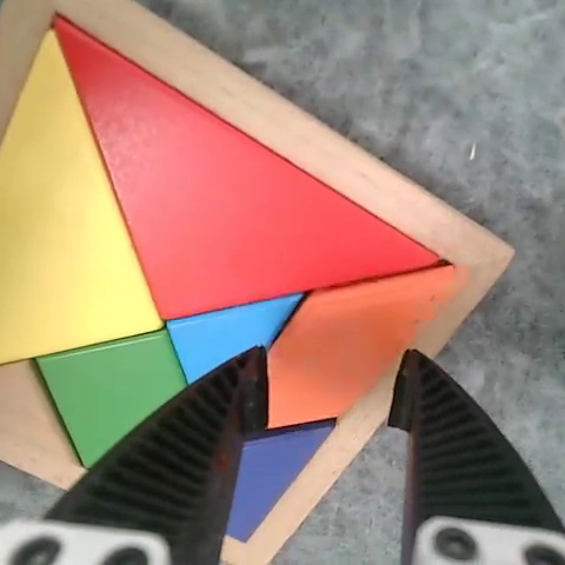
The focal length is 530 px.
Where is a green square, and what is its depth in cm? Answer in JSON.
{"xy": [110, 389], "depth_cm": 13.7}
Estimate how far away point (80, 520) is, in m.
0.078
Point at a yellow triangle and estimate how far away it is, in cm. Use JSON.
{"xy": [39, 247], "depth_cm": 12.4}
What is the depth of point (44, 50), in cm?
10.9
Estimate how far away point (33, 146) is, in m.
0.116
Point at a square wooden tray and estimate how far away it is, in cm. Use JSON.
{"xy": [472, 254], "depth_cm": 12.2}
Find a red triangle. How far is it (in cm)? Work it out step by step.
Location: (231, 205)
Edge pixels: (152, 293), (250, 137)
Span in pixels = sqrt((250 - 152)**2 + (293 - 137)**2) = 184 px
True span ~ 4.4 cm
Distance = focal length * true span / span in pixels = 530 * 4.4 / 184 = 12.7 cm
